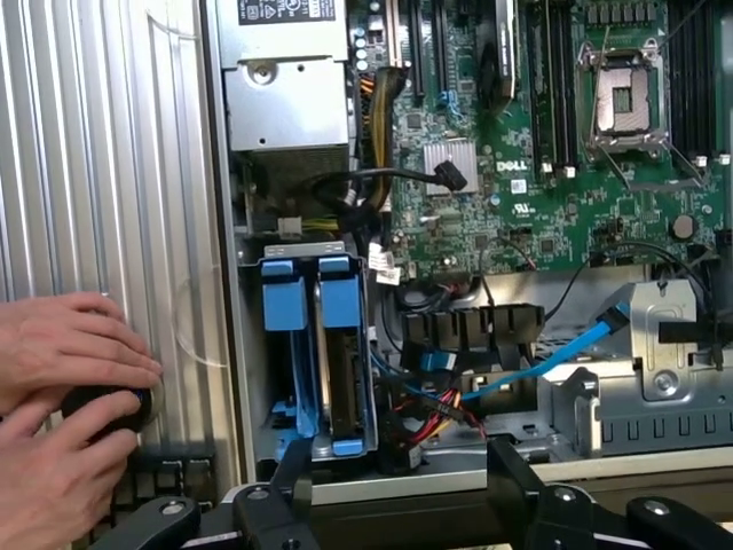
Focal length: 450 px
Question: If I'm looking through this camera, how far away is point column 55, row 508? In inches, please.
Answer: 12.1in

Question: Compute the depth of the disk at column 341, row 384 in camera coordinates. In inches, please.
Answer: 10.3in

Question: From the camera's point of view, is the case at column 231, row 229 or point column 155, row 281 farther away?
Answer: Point column 155, row 281

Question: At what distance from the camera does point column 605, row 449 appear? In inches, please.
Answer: 12.6in

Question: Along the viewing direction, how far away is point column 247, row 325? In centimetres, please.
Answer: 25.4cm

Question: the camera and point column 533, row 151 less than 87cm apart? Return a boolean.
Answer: True

